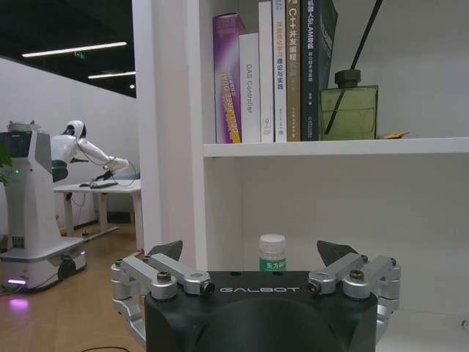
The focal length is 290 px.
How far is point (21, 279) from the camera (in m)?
2.18
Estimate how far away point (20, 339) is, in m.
1.66
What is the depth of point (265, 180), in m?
0.63
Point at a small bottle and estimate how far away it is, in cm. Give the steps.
Position in the image: (272, 251)
Endpoints: (259, 252), (285, 252)
Span in the image = 285 - 259 = 26 px
Physical span ~ 3.8 cm
Depth = focal length * physical span / span in the image = 290 * 3.8 / 26 = 42.4 cm
